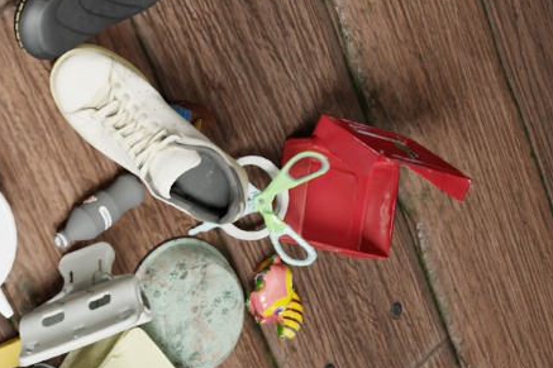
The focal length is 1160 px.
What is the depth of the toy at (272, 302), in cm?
130.1
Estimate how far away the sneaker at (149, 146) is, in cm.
112.7
